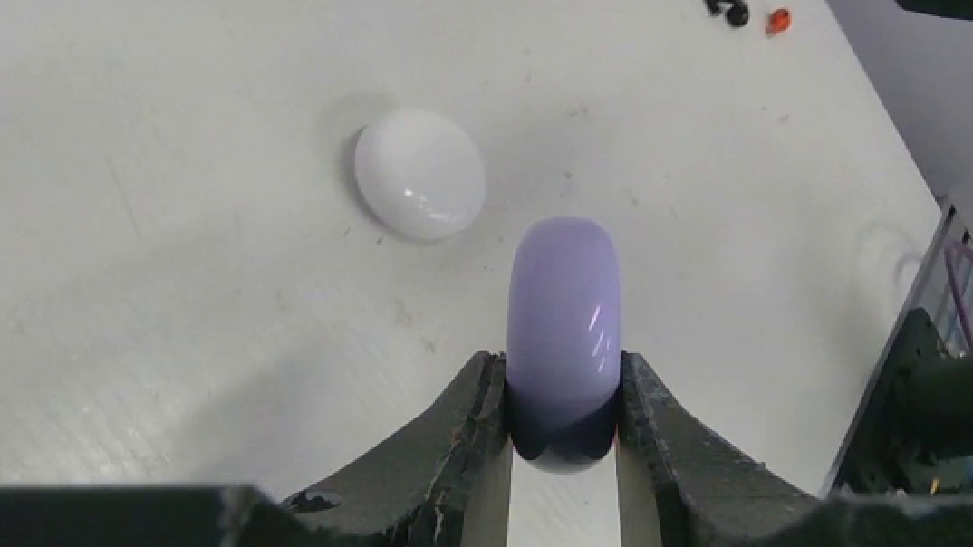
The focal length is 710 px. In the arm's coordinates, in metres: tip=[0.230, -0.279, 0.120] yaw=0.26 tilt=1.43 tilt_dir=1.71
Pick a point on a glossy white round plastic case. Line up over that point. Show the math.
Glossy white round plastic case: pixel (421, 174)
Spot straight below the gripper: (356, 459)
Offset right in the image ≈ -0.002 m
Offset up in the image ≈ 0.095 m
Image right, in the arm's axes = (cos(yaw), sin(yaw)) = (cos(0.26), sin(0.26)) = (0.966, 0.257)
Image up, in the arm's axes = (-sin(yaw), cos(yaw)) = (-0.257, 0.966)
Move = offset right · image right + offset up · image up = -0.002 · (0.966, 0.257) + 0.095 · (-0.257, 0.966) = (-0.026, 0.091) m
Goal = tip + move = (0.230, -0.279) + (-0.026, 0.091) = (0.204, -0.188) m
Length of the move = √((-0.026)² + 0.091²) = 0.095 m
Lined up before moving (within 0.02 m)? 0.095 ≥ 0.02, so no
